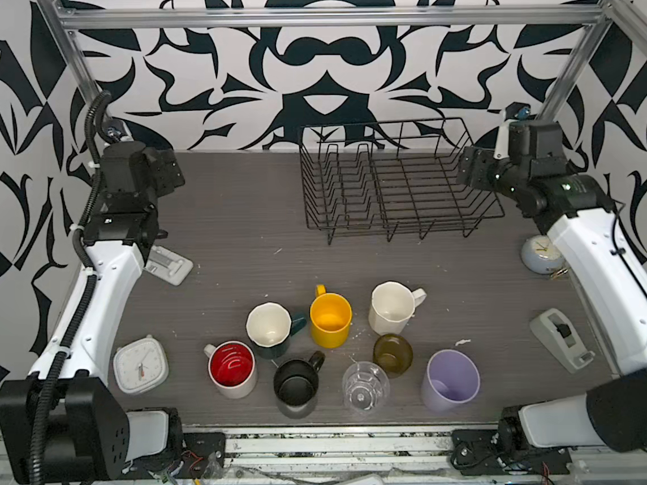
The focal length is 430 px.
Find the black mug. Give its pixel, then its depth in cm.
(296, 382), 82.7 cm
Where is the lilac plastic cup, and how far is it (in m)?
(447, 384), 0.829 m
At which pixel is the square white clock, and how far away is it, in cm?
(150, 367), 82.5 cm
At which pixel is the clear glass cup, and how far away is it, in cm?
(366, 385), 83.0 cm
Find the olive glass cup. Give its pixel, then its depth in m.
(393, 354), 0.859 m
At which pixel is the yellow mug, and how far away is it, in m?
(330, 316), 0.902 m
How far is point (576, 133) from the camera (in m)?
1.059
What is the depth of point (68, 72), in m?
1.040
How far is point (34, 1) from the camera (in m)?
0.903
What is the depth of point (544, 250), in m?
0.982
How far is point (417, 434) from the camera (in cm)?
78.7
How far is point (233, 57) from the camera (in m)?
1.054
